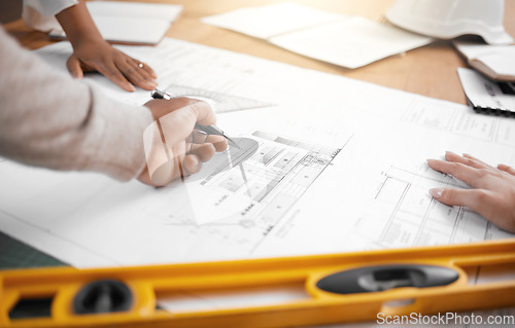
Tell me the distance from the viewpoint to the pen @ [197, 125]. 594 millimeters.
